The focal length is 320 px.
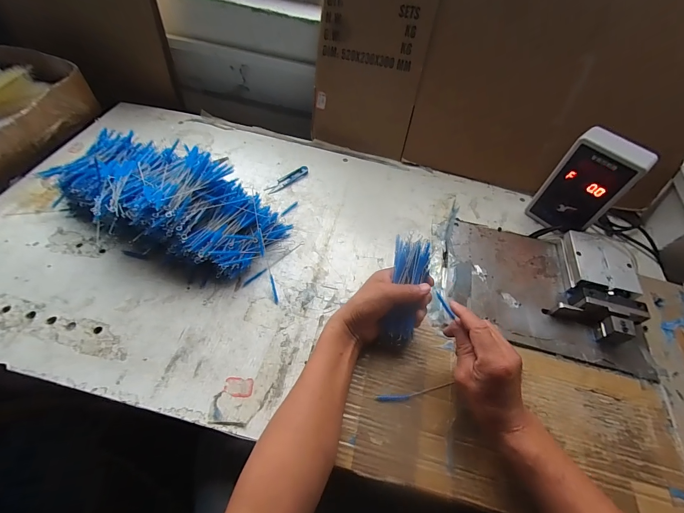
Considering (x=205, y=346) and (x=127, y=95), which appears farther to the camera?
(x=127, y=95)

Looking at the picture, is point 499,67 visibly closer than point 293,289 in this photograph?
No

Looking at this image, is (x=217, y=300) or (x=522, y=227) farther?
(x=522, y=227)

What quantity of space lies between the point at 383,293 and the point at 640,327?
1.449ft

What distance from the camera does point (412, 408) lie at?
1.387ft

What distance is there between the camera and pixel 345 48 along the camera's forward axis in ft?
2.19

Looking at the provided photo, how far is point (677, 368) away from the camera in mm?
488

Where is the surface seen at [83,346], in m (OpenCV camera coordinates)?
(-0.351, 0.122, 0.436)

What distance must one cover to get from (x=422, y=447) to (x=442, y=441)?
0.093ft

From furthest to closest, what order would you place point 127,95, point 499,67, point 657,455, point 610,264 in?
point 127,95 → point 499,67 → point 610,264 → point 657,455

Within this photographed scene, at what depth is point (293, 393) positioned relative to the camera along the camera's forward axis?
376mm

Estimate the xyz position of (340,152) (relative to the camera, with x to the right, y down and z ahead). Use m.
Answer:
(-0.003, -0.238, 0.736)

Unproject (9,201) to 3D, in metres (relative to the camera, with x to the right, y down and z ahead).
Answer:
(-0.622, -0.103, 0.600)

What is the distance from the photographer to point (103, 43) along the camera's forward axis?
3.479 feet

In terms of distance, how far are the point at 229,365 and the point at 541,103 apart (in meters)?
0.75

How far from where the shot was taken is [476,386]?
35.9cm

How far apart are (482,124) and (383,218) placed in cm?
31.8

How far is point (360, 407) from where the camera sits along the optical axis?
41.8 cm

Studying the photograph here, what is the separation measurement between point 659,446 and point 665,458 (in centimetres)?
1.4

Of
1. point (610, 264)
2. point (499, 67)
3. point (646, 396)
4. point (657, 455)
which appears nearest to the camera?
point (657, 455)

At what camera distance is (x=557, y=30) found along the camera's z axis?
0.58 meters

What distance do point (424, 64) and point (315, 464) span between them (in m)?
0.70

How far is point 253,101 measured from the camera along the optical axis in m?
0.87
